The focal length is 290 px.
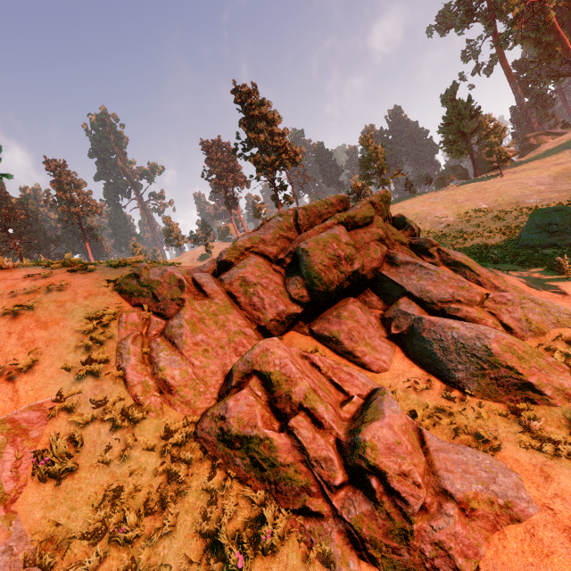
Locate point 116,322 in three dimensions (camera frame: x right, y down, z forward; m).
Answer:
(-4.08, 0.89, 6.88)

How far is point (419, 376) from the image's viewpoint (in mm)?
6773

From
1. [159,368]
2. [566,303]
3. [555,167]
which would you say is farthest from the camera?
[555,167]

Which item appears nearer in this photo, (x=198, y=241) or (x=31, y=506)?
(x=31, y=506)

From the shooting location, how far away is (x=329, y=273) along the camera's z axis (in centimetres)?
759

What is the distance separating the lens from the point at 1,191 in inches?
2466

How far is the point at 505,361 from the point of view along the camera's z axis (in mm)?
5984

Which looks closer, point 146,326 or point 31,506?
point 31,506

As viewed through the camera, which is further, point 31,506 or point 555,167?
point 555,167

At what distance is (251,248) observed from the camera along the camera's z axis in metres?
8.45

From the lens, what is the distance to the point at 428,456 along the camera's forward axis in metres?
4.55

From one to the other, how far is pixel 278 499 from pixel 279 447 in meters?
0.78

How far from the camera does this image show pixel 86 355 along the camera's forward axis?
6.04 meters

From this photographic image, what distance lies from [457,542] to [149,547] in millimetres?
4207

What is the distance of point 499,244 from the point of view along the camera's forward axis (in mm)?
23938

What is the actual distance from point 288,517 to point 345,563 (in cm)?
94

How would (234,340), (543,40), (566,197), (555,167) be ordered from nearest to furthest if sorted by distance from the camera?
(234,340)
(566,197)
(555,167)
(543,40)

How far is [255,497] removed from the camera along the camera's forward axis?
14.8 feet

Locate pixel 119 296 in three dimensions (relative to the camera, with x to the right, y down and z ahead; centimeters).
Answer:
(-444, 30, 762)

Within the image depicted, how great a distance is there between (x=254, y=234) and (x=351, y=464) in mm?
6419

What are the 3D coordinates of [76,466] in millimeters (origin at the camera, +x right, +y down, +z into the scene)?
(-3343, 2887, 4562)

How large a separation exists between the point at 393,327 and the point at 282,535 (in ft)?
17.6

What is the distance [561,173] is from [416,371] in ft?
150
